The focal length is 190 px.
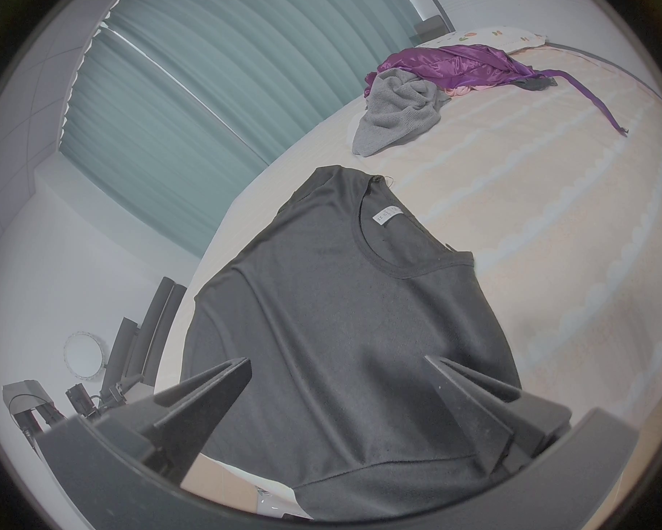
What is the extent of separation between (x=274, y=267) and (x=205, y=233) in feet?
7.44

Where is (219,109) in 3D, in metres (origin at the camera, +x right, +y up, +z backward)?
(-0.875, 1.217, -1.064)

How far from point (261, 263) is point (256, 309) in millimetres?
102

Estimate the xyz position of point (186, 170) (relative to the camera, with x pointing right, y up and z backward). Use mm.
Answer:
(-1387, 910, -1400)

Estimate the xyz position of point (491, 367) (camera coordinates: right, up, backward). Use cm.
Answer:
(9.8, -6.2, -8.3)

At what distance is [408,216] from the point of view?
192 mm

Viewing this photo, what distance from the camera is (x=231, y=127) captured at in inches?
46.97

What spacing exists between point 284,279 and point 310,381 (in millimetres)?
151

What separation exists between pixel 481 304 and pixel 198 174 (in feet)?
6.96

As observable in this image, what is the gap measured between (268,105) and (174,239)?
2040 millimetres

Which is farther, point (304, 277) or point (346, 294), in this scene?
point (304, 277)

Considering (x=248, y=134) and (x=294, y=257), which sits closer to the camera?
(x=294, y=257)

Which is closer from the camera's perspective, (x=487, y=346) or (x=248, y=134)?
(x=487, y=346)

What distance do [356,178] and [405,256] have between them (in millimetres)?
175

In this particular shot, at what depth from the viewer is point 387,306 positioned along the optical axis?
0.16 m

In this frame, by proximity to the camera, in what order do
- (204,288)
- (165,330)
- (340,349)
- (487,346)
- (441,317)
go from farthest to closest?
(165,330) → (204,288) → (340,349) → (441,317) → (487,346)

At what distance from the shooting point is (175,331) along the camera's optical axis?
0.60 m

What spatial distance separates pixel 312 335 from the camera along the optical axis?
0.19 meters

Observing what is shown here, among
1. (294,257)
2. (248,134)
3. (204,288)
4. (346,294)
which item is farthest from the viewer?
(248,134)

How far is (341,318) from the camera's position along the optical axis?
0.587 ft

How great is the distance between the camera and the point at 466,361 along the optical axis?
96 millimetres

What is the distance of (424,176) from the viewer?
21.4 cm

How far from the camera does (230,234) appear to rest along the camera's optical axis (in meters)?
0.73
